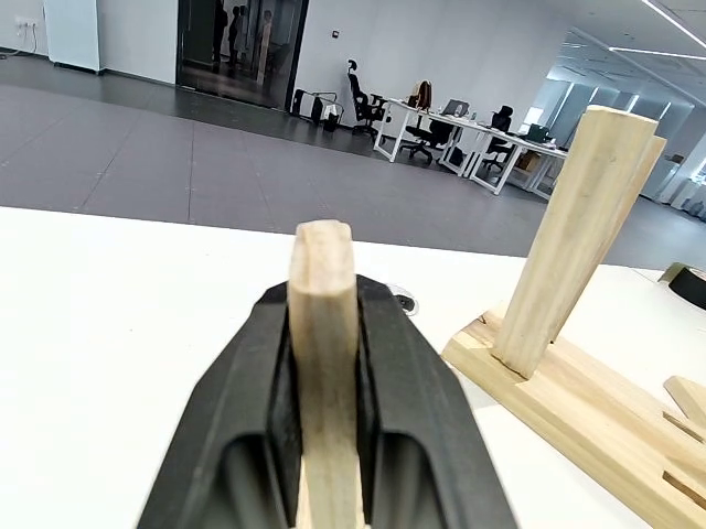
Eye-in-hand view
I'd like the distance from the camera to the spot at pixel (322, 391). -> 7.2cm
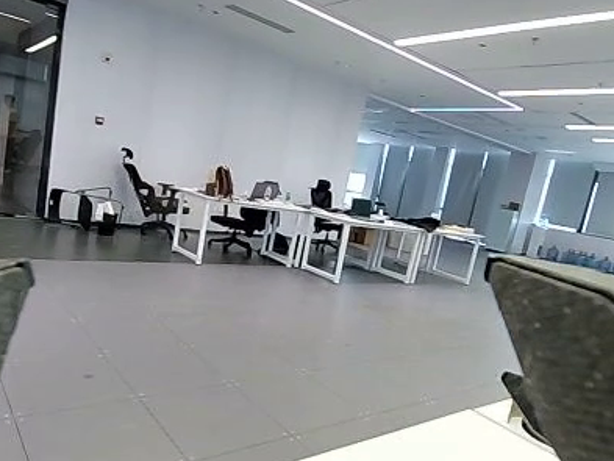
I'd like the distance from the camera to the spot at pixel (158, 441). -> 163.4cm
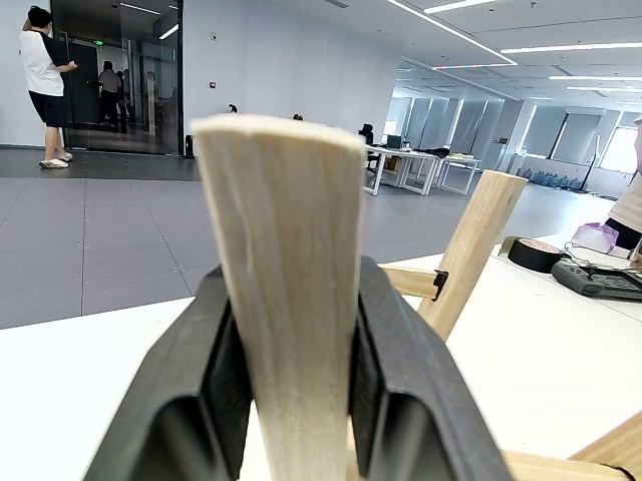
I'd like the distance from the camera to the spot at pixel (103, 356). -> 31.1cm
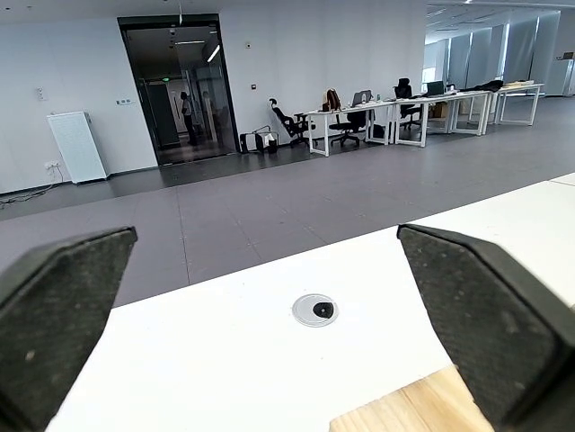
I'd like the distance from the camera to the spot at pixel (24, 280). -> 5.5cm
